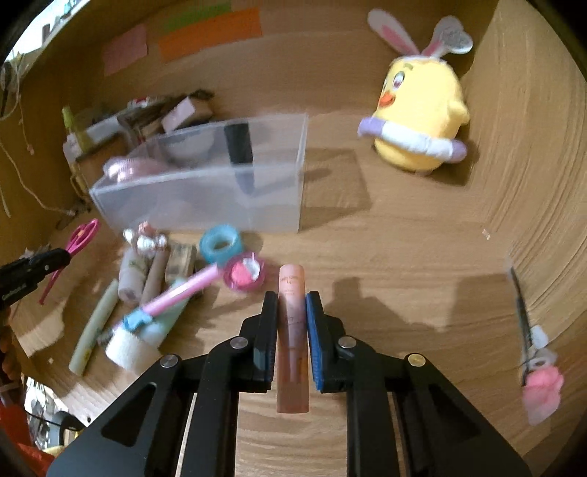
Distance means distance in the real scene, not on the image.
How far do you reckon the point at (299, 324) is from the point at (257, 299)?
7.2cm
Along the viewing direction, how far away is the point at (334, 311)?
15.7cm
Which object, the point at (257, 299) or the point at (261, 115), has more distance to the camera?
the point at (261, 115)
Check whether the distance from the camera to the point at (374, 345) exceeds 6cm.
yes
